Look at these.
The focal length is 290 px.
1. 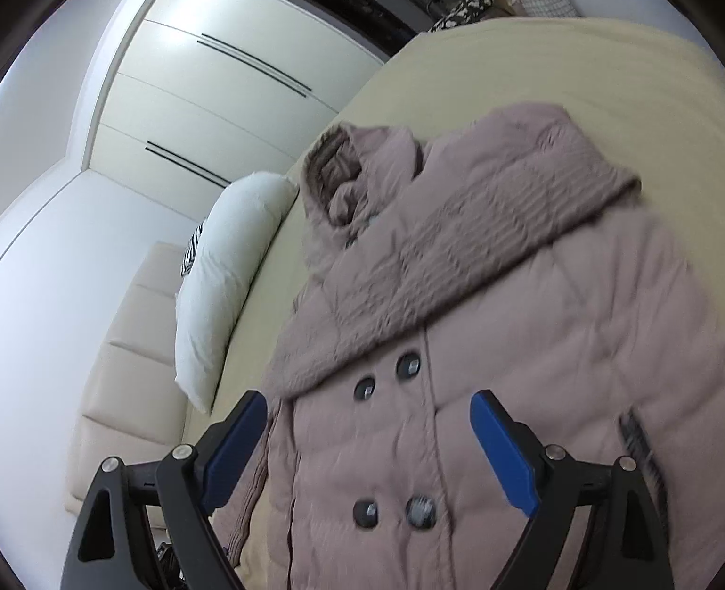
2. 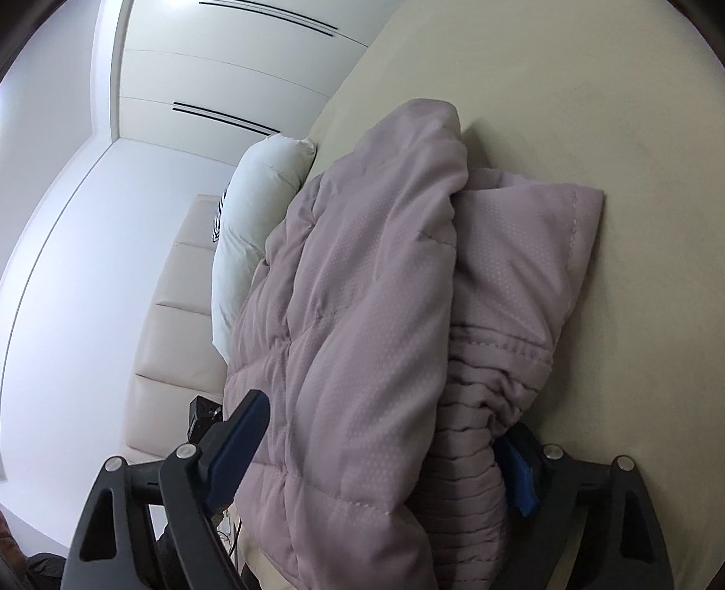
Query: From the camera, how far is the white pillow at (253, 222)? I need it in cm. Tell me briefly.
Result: Roughly 83.8 cm.
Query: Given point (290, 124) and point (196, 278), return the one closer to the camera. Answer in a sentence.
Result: It's point (196, 278).
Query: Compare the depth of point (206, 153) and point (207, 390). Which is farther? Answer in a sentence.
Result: It would be point (206, 153).
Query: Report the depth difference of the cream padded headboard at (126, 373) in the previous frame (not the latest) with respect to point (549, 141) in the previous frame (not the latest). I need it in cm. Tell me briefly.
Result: Estimated 86.5 cm.
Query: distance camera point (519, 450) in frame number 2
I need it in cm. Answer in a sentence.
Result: It's about 7.4 cm away.
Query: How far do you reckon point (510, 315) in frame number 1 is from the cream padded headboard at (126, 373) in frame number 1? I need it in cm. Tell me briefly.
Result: Somewhere around 158.5 cm.
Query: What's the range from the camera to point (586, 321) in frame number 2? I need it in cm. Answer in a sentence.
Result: I'd say 8.1 cm.
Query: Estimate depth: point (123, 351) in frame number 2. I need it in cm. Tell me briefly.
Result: Depth: 121.4 cm.
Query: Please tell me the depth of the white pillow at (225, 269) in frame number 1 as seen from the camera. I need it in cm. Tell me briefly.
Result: Maybe 86.6 cm.
